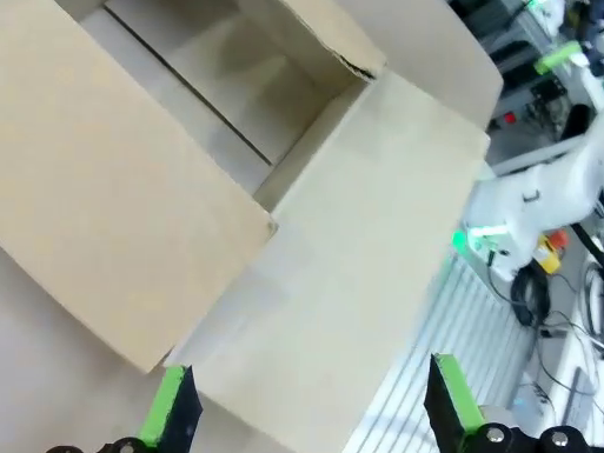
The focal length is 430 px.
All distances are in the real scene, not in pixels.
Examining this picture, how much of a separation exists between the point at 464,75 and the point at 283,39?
372mm

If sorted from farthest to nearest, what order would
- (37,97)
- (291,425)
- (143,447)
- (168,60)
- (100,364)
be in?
(168,60), (100,364), (291,425), (37,97), (143,447)

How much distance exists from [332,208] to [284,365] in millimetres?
124

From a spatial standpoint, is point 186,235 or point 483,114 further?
point 483,114

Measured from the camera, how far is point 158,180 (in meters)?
0.23

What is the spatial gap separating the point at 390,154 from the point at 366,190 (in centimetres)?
4.7

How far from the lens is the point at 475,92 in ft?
2.19

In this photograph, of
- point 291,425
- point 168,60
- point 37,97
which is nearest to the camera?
point 37,97

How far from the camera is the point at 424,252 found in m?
0.33

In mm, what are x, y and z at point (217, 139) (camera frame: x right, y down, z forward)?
(-81, -84, 401)

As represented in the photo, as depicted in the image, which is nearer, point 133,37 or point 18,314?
point 18,314

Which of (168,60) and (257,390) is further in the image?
(168,60)

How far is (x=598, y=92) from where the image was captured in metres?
1.44

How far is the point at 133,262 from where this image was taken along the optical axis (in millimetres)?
228

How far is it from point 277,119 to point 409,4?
1.232ft

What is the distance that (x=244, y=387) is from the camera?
259 mm

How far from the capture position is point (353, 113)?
0.37 m

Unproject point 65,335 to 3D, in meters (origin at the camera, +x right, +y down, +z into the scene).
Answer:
(-0.190, 0.088, 0.300)

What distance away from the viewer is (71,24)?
8.14 inches

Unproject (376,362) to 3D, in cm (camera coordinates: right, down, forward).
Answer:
(5.3, 9.5, 28.6)

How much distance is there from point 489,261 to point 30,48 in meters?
0.80

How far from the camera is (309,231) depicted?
12.35 inches

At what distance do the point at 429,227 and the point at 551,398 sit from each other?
2.114 ft
